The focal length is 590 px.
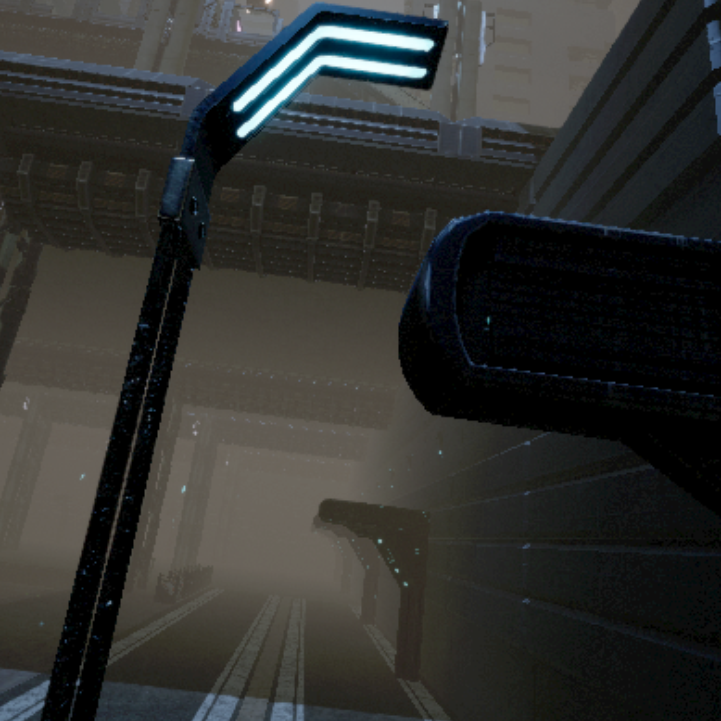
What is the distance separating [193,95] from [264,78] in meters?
12.9

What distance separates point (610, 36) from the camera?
49021 millimetres

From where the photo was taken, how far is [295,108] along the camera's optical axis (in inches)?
544

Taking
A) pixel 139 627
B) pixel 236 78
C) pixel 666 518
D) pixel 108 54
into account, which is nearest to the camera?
pixel 236 78

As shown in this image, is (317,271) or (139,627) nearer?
(317,271)

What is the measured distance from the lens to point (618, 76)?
942 cm

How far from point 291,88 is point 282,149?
11.7 meters

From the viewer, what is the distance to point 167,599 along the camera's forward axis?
91.7 ft

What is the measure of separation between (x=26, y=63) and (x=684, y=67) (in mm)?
13638

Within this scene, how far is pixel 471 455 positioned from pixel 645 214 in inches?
368

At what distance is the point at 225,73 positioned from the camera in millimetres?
30527

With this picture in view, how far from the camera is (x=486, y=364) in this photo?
7.17 feet

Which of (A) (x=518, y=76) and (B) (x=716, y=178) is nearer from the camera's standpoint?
(B) (x=716, y=178)

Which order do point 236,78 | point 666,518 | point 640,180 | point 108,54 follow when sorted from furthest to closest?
point 108,54 → point 640,180 → point 666,518 → point 236,78

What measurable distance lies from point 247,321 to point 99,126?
40.5ft

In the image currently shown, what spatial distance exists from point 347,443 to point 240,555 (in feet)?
90.1

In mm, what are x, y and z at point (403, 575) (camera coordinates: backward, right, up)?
(-19184, 1317, -6787)

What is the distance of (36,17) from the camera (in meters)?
29.1

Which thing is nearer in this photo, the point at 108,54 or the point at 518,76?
the point at 108,54

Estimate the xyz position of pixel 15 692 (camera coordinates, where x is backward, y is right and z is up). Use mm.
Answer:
(-12160, -7061, -6745)

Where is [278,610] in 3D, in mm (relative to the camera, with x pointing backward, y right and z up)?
(-30592, -4213, -12665)

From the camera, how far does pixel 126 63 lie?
30.6 meters

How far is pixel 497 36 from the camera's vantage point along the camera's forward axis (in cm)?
4805
